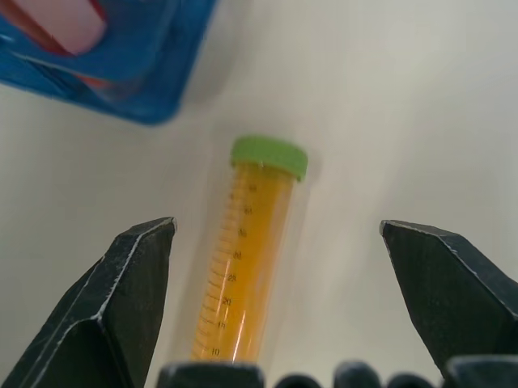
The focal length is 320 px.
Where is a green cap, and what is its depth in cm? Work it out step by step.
Pixel: (261, 149)
Edges: (233, 146), (307, 164)
Apparent size = sqrt((307 - 233)**2 + (164 - 146)**2) = 76 px
Real size ~ 3.7 cm
Depth = focal length * real size / apparent size = 320 * 3.7 / 76 = 15.6 cm
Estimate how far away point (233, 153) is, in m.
0.155
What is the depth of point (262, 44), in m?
0.180
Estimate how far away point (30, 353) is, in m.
0.053
